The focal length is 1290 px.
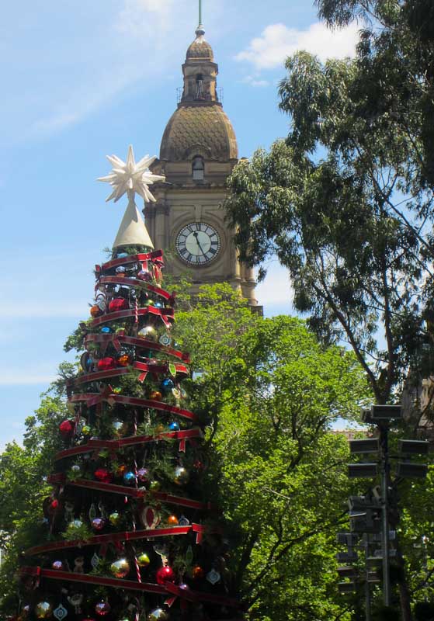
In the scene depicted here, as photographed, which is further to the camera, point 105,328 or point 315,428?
point 315,428

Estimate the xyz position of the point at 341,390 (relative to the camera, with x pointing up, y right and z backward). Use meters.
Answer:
(-2.63, 4.11, -42.75)

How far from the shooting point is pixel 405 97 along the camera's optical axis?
36562 millimetres

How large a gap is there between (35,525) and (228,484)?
6803mm

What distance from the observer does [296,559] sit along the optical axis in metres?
38.2

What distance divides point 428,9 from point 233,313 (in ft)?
56.8

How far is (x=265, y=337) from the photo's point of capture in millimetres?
44531

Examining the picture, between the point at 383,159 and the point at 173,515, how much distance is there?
12.8 m

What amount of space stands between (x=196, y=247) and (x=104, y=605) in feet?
150

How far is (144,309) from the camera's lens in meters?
33.9

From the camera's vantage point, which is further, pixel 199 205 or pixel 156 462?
pixel 199 205

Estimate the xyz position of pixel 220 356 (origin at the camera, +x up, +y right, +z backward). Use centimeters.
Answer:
(-153, 13, -4275)

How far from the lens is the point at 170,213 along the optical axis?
2972 inches

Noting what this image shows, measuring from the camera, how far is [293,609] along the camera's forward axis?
3900 cm

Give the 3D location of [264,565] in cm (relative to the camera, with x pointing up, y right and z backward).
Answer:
(-781, 145, -3959)

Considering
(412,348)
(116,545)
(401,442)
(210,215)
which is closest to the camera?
(401,442)

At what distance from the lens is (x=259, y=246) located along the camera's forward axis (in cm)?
4056

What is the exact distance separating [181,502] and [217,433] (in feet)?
29.5

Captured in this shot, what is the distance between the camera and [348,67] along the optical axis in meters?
39.6

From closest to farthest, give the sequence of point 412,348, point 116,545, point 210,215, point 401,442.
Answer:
point 401,442
point 116,545
point 412,348
point 210,215

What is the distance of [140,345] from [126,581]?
625cm

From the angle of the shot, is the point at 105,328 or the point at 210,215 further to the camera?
the point at 210,215

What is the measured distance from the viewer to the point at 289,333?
1780 inches
